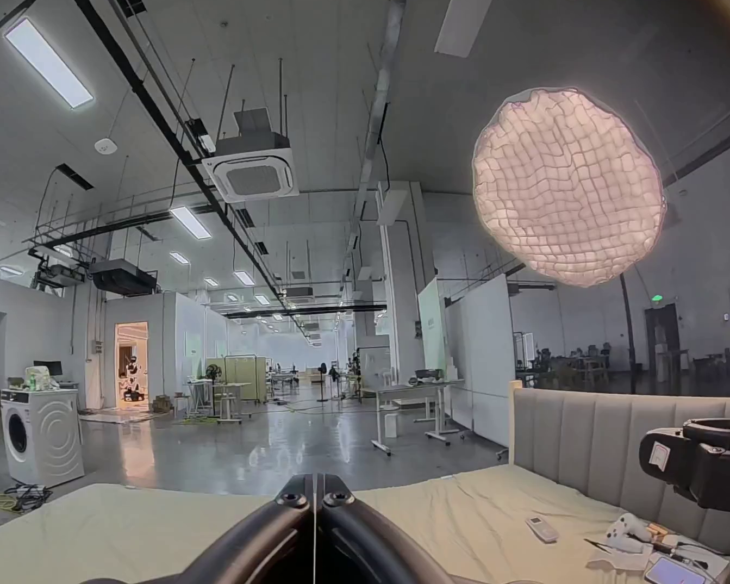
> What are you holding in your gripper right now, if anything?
Nothing
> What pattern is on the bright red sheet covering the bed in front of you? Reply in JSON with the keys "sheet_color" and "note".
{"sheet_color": "pale yellow", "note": "The sheet is not red; it is a plain pale yellow with no visible pattern."}
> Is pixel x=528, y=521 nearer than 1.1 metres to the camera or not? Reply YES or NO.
YES
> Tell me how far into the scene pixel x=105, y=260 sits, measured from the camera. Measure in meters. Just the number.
5.86
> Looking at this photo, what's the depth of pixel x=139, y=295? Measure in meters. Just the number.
6.44
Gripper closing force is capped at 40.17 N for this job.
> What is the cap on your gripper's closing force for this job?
40.17 N
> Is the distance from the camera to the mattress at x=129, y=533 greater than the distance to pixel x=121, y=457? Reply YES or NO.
NO
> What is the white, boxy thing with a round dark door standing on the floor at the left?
It is a front-loading washing machine.
